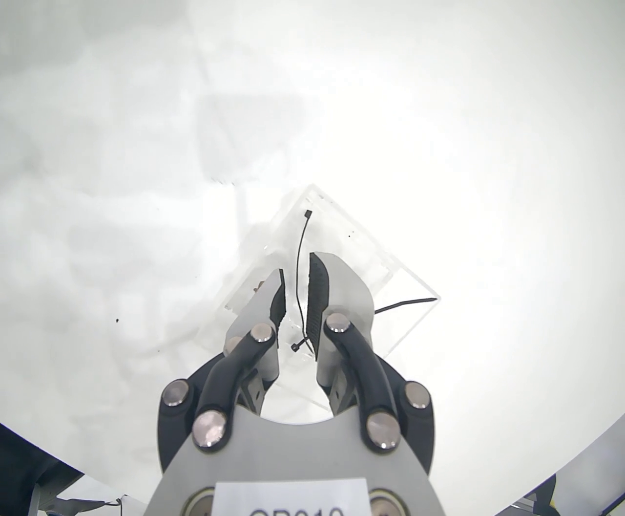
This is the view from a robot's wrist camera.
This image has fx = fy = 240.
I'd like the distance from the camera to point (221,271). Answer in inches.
5.9 in

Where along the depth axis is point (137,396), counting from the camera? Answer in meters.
0.165 m

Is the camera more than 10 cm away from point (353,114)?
Yep

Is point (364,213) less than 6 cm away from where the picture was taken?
Nope

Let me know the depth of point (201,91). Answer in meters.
0.121 m

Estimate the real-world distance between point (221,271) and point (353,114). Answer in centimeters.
12.2 cm

